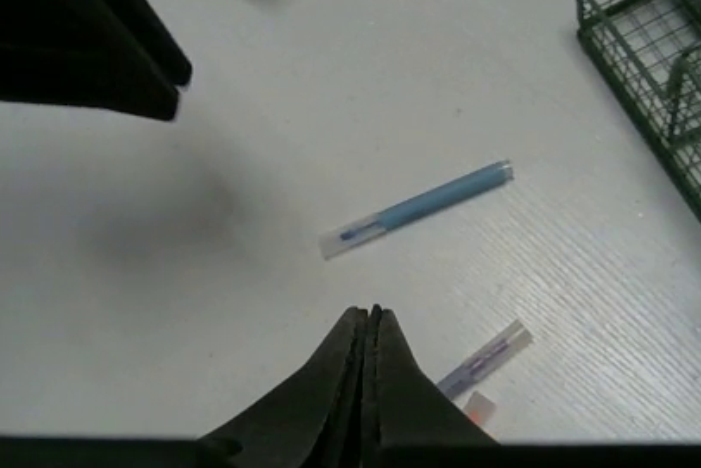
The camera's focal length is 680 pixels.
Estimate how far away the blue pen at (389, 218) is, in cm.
39.6
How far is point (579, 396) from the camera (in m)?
0.347
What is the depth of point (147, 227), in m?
0.436
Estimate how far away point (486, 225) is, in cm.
38.6
